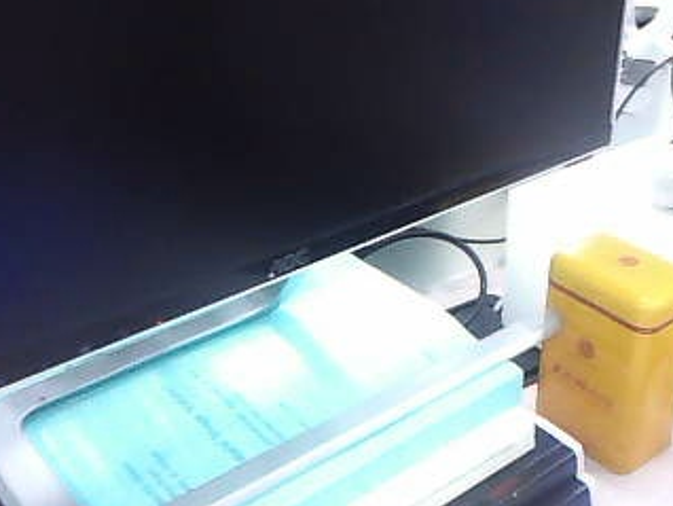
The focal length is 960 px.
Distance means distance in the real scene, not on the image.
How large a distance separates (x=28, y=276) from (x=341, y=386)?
0.194 meters

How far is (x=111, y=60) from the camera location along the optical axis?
1.303 ft

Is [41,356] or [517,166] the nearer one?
[41,356]

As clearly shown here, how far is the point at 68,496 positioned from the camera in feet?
1.546

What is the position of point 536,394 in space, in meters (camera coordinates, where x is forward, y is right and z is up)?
(0.667, 0.140, -0.100)

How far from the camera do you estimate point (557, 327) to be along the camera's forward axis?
608 millimetres

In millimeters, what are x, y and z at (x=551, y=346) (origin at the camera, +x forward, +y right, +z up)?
(623, 141, -62)

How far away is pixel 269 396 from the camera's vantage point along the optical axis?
0.536 m

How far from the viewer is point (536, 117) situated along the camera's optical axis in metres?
0.572

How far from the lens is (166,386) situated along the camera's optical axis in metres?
0.546

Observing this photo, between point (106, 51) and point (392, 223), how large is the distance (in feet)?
0.634

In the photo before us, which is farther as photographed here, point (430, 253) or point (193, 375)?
point (430, 253)

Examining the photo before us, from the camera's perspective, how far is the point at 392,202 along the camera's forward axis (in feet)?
1.722

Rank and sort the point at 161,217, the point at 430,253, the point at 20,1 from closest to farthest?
the point at 20,1, the point at 161,217, the point at 430,253

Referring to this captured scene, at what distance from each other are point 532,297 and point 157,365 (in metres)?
0.290

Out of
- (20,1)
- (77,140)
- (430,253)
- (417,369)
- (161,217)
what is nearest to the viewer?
(20,1)

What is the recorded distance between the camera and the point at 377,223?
523 millimetres

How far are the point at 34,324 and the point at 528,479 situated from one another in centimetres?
28.2

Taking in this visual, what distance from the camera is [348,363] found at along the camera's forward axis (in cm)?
55.8

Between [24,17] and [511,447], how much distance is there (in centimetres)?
34.5

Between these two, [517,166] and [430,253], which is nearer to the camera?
[517,166]

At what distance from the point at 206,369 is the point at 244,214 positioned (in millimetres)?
128

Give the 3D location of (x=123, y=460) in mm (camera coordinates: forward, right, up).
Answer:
(497, -105, -104)
